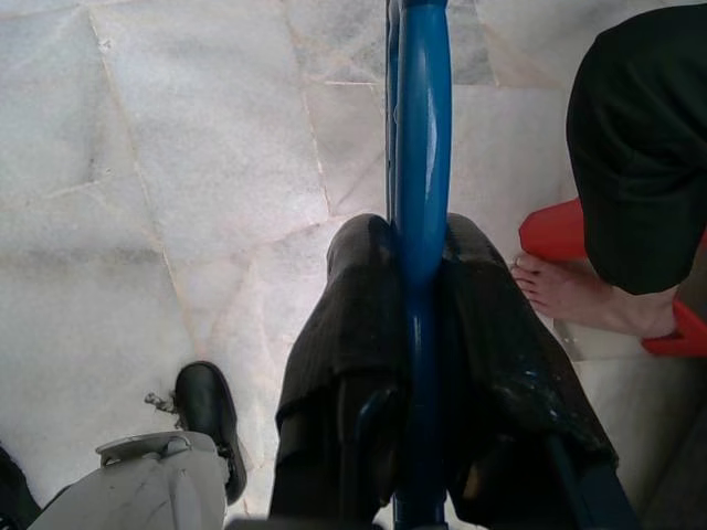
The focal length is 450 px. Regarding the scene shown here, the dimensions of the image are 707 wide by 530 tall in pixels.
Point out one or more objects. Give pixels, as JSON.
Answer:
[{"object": "blue hanger", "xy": [418, 134]}]

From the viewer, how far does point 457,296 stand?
0.215 feet

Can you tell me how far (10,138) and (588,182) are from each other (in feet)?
2.317

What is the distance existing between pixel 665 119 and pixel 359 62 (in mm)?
472

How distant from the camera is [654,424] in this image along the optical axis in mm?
854

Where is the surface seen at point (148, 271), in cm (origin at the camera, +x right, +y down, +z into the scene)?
(-28.7, 1.6, 62.1)

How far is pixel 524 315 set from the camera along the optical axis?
0.207 ft

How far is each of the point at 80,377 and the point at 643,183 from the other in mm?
690

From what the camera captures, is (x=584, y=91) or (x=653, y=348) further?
(x=653, y=348)

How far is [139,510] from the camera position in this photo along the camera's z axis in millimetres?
255

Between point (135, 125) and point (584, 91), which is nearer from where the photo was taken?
point (584, 91)

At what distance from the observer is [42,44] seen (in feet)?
1.971

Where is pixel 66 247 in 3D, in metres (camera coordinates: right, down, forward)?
(-0.390, -0.016, 0.603)

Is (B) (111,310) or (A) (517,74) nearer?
(B) (111,310)

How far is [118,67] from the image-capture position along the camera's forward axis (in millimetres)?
621

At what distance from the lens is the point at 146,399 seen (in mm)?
613

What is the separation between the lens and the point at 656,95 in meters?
0.337

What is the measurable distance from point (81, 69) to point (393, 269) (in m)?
0.711
